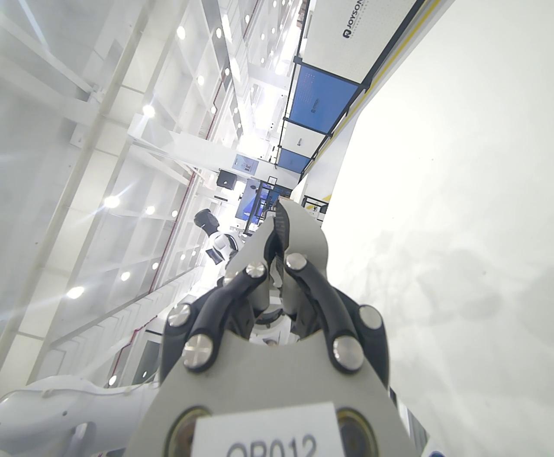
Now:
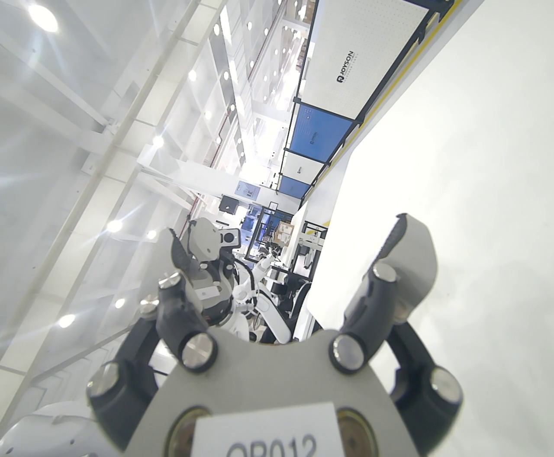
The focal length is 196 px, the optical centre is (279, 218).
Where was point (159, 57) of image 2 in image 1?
[142, 10]
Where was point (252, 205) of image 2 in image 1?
[250, 180]
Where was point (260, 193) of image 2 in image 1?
[259, 167]
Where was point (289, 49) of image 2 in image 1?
[289, 1]
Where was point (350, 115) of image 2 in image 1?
[356, 78]
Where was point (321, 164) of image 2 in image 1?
[322, 135]
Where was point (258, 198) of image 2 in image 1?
[257, 172]
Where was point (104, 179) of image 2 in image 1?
[95, 153]
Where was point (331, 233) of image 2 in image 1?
[332, 206]
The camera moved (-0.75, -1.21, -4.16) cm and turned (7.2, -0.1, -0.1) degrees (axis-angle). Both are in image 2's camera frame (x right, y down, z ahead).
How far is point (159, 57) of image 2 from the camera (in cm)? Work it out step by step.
In image 1: (142, 10)
Lens distortion: small
Without the rotation = (142, 10) rotated by (-7.2, 0.1, 0.1) degrees = (158, 56)
Shift in x = 158 - 159 = -1 px, too small to triangulate
Depth ≈ 492.7 cm
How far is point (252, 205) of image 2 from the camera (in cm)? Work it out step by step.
In image 1: (250, 180)
Lens distortion: small
Without the rotation = (250, 180) rotated by (-7.2, 0.1, 0.1) degrees = (251, 205)
Shift in x = 251 - 252 = -1 px, too small to triangulate
Depth ≈ 567.9 cm
